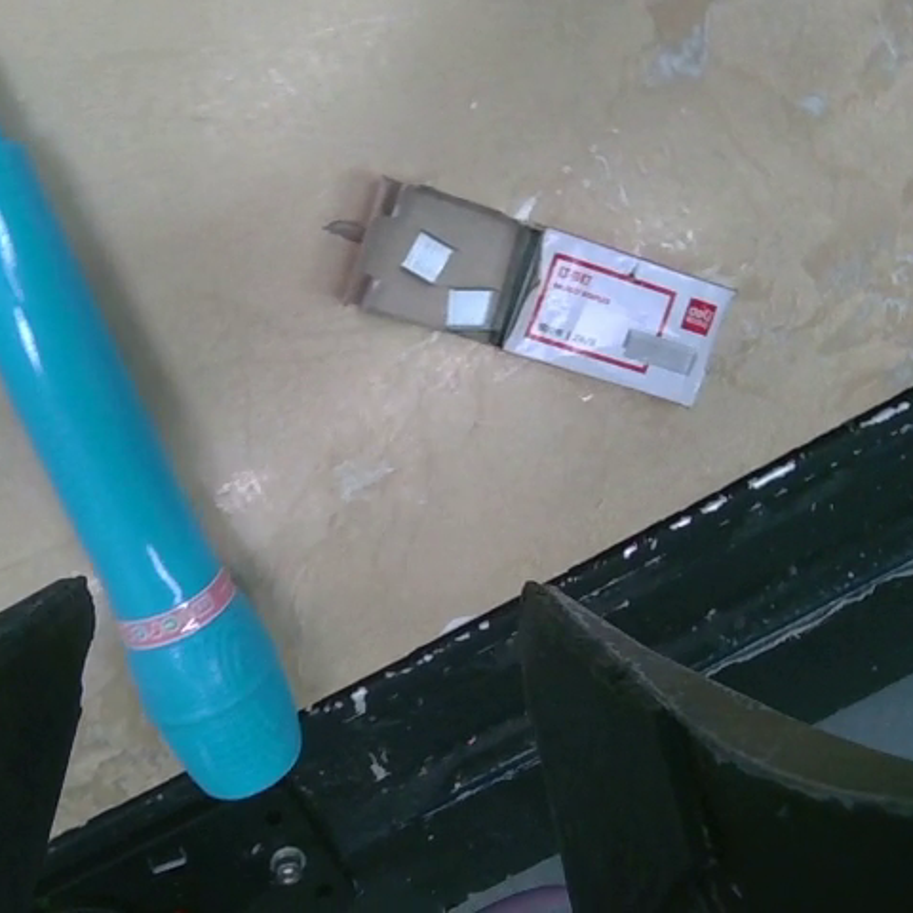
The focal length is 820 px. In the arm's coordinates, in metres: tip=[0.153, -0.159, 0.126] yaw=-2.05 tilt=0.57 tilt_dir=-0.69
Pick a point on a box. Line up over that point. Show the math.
Box: pixel (468, 271)
Where the gripper would land: (271, 434)
Error right in the image: about 0.061 m
Error up in the image: about 0.051 m
Image right, in the arm's axes = (cos(yaw), sin(yaw)) = (cos(-2.05), sin(-2.05)) = (-0.461, -0.887)
Image up, in the arm's axes = (-sin(yaw), cos(yaw)) = (0.887, -0.461)
Move = error right * image right + error up * image up = 0.061 * (-0.461, -0.887) + 0.051 * (0.887, -0.461) = (0.017, -0.078) m
Goal = tip + move = (0.153, -0.159) + (0.017, -0.078) = (0.170, -0.237) m
Distance to move = sqrt(0.017^2 + (-0.078)^2) = 0.080 m
Lined up already (within 0.02 m)? 0.080 >= 0.02, so no
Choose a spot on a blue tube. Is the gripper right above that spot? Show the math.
Blue tube: pixel (210, 679)
Where the gripper would land: (271, 434)
Error right in the image: about -0.021 m
Error up in the image: about -0.063 m
Image right, in the arm's axes = (cos(yaw), sin(yaw)) = (cos(-2.05), sin(-2.05)) = (-0.461, -0.887)
Image up, in the arm's axes = (-sin(yaw), cos(yaw)) = (0.887, -0.461)
Move = error right * image right + error up * image up = -0.021 * (-0.461, -0.887) + (-0.063) * (0.887, -0.461) = (-0.046, 0.048) m
Goal = tip + move = (0.153, -0.159) + (-0.046, 0.048) = (0.107, -0.111) m
Distance to move = sqrt((-0.046)^2 + 0.048^2) = 0.066 m
Lined up (within 0.02 m)? 0.066 >= 0.02, so no
